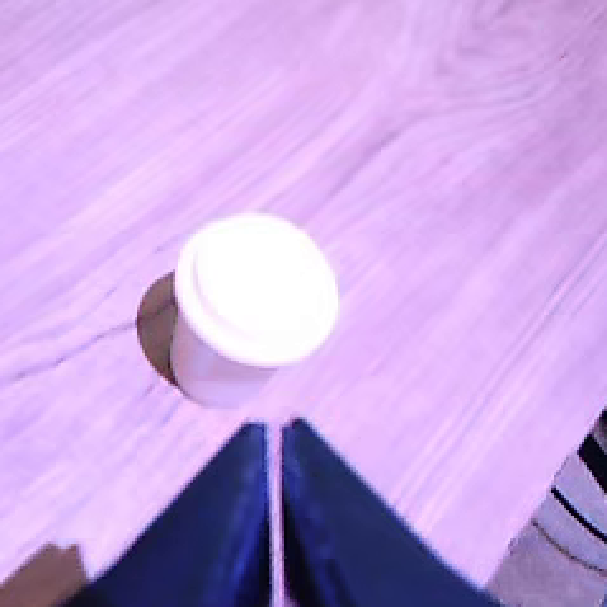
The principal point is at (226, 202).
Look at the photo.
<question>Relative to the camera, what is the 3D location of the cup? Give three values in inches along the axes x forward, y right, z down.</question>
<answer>10.0, 0.3, 0.7</answer>
